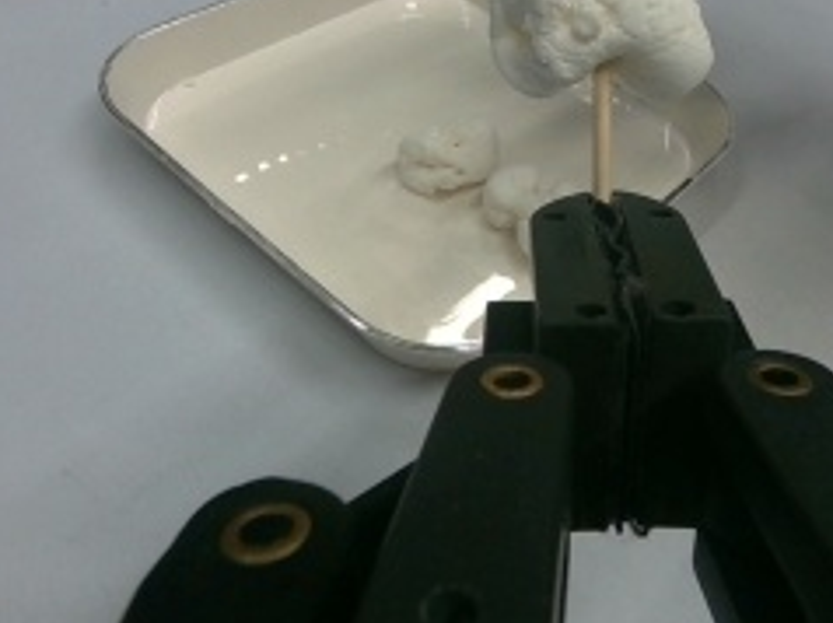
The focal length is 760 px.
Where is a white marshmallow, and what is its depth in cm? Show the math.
Pixel: (449, 155)
Opposite edges: (396, 166), (496, 150)
Apparent size = sqrt((496 - 396)^2 + (166 - 150)^2) = 101 px
True size ≈ 3.0 cm
Depth = focal length * true size / apparent size = 760 * 3.0 / 101 = 22.6 cm
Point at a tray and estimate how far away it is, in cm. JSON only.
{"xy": [274, 89], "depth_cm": 24.6}
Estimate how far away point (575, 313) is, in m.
0.082
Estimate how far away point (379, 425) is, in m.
0.175
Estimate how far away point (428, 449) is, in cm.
6.4
